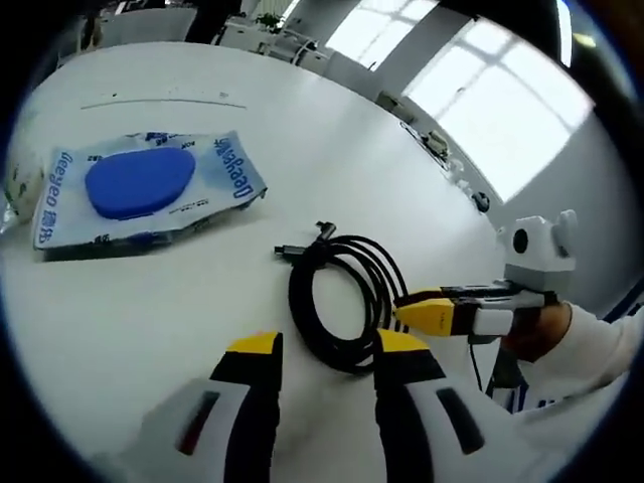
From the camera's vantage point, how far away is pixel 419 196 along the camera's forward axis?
0.439 m

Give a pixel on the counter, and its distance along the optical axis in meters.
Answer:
(302, 131), 0.312 meters

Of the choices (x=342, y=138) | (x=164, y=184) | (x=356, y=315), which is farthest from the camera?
(x=342, y=138)

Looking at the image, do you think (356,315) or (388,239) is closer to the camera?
(356,315)

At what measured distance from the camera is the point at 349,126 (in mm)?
460

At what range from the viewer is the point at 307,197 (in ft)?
0.736

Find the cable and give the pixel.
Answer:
(344, 298)

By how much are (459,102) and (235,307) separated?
8.530ft

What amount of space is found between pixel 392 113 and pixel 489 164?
1.104m

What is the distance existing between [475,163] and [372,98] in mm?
1280

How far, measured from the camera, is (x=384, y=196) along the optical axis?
1.090 feet

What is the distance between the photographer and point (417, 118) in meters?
2.003

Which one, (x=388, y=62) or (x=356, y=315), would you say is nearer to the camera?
(x=356, y=315)

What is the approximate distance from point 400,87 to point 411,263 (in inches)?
108.13

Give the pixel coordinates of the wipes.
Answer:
[141, 186]

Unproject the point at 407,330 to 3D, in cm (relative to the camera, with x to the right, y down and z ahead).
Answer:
(8.0, 9.2, 19.1)

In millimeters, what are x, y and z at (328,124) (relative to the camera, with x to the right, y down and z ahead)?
(0, -237, 392)

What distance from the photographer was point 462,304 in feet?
0.448

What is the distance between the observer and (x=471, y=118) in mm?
1573

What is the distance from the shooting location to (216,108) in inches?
9.09
